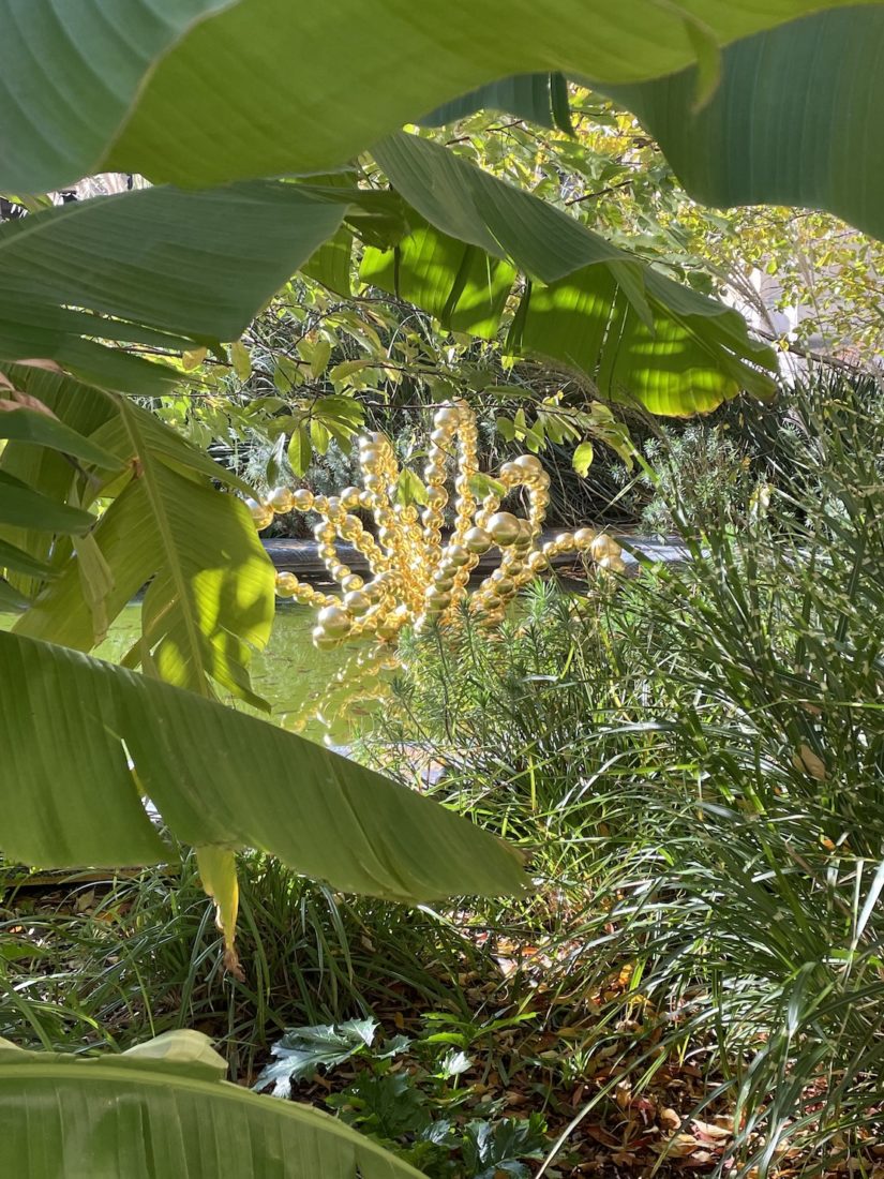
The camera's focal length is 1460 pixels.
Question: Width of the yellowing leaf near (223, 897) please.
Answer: Roughly 0.06 meters

